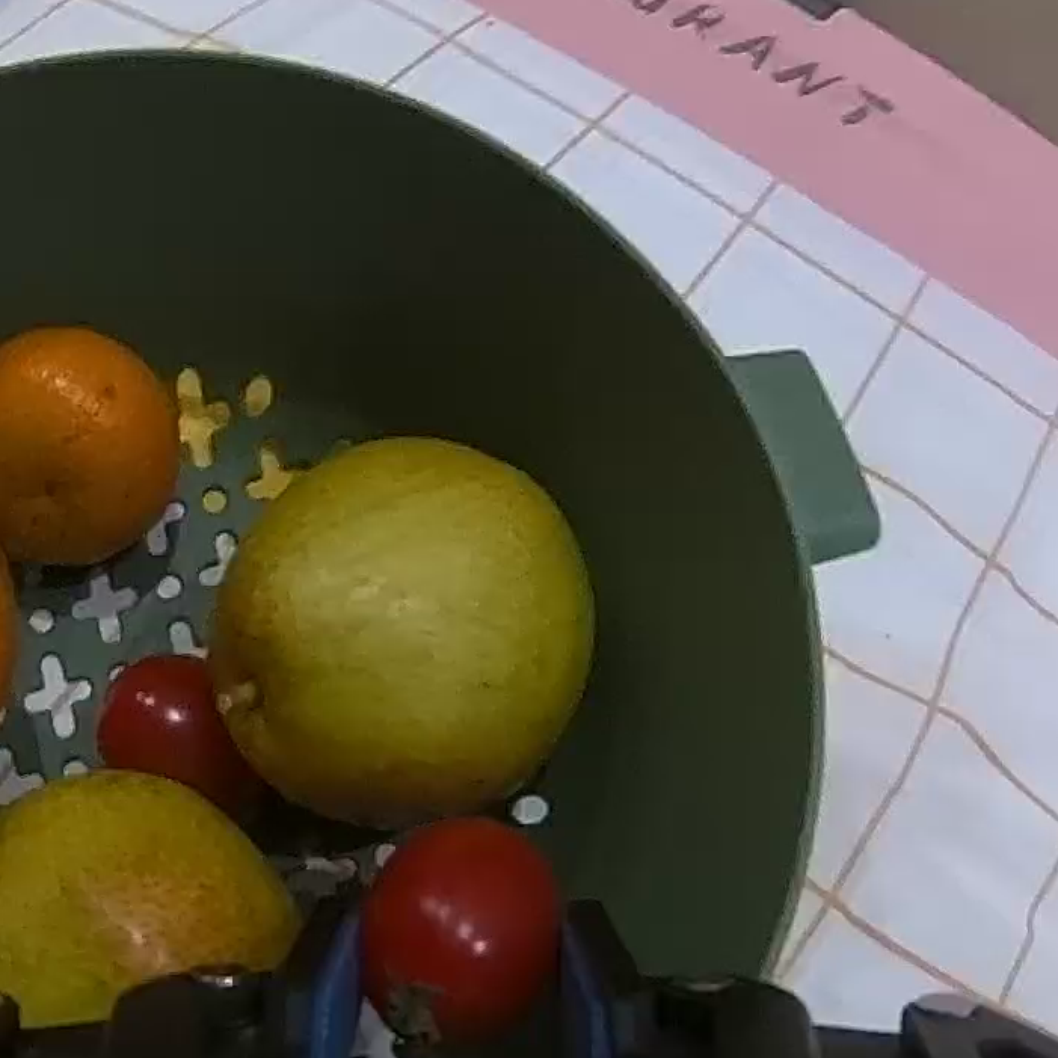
Q: In the photo, is the green bowl near x=249, y=219 right or left of the yellow fruit near x=408, y=615?
A: left
Q: Is the yellow fruit near x=408, y=615 wider than 2cm in width?
A: yes
Q: In the image, is the yellow fruit near x=408, y=615 down or up with respect to the green bowl near x=249, y=219?
A: down
